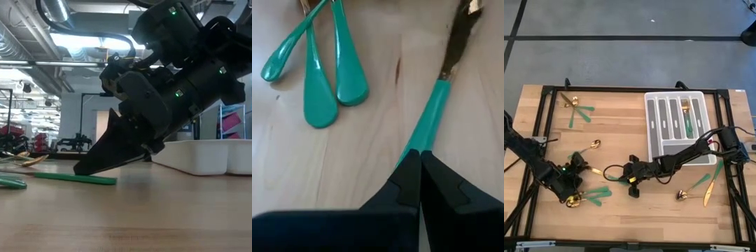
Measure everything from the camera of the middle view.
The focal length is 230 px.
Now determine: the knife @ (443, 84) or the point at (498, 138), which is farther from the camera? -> The knife @ (443, 84) is the farther one.
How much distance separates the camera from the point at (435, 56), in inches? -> Depth: 6.7 inches.
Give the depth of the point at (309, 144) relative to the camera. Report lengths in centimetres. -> That's 15.6 centimetres.
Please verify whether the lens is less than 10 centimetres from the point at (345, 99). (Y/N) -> N
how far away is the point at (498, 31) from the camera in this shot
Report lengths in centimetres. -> 16.8 centimetres, roughly.
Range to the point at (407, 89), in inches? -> That's 6.3 inches.
